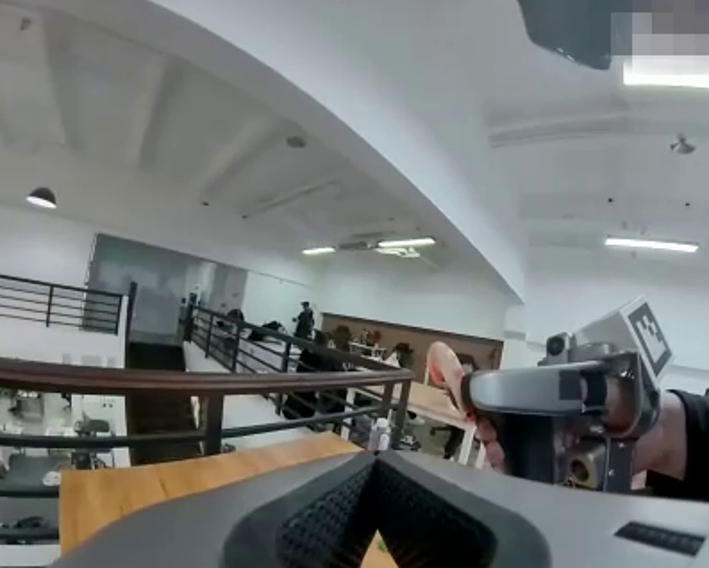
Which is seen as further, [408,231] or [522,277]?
[408,231]

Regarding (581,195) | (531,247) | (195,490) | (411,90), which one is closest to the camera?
(195,490)

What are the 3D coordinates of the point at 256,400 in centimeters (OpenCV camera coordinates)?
(-106.5, 121.6, 266.1)

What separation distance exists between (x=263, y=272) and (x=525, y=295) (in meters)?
4.999

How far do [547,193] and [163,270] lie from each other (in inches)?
238.88

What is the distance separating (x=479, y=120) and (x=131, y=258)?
5490mm

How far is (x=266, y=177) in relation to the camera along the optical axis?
405.5 cm

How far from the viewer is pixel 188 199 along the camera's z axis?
184.58 inches

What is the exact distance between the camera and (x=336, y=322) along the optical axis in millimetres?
5960

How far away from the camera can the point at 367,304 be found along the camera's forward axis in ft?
18.028

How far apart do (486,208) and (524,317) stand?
86.93 inches

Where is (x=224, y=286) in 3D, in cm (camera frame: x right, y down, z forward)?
(-267.1, 1.0, 539.4)

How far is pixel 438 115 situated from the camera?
5.110ft

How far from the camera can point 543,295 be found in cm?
341.4

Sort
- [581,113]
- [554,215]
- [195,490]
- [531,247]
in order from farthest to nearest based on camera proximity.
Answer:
1. [531,247]
2. [554,215]
3. [581,113]
4. [195,490]

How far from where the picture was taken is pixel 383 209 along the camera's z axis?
422.6 cm

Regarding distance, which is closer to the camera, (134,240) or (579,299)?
(579,299)

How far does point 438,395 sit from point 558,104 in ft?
8.089

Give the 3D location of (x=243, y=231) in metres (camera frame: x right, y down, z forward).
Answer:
(-2.263, -1.108, 5.478)

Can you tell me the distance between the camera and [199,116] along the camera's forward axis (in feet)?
9.618

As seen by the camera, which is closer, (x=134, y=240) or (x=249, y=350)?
(x=249, y=350)

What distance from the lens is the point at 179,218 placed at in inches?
182.02

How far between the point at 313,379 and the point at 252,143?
337.5cm
